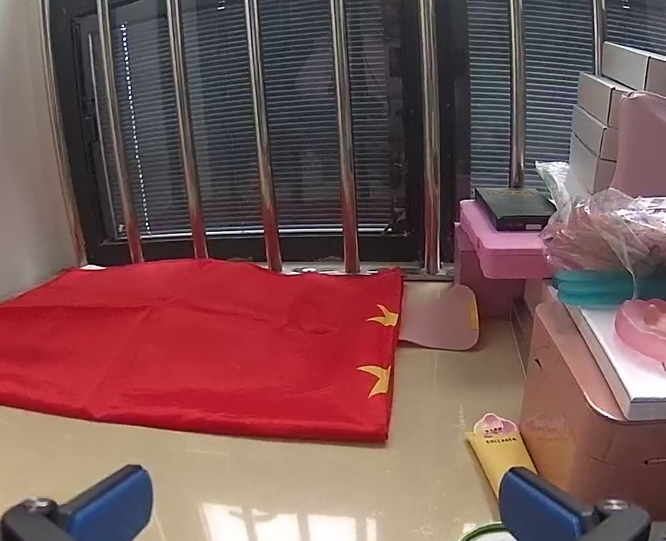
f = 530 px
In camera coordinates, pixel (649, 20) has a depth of 691 mm.
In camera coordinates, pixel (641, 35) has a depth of 700 mm.
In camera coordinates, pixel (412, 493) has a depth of 405 mm.
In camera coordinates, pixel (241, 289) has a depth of 758 mm.
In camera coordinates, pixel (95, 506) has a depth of 93 mm.
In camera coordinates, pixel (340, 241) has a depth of 928 mm.
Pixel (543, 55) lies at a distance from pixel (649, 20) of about 211 mm.
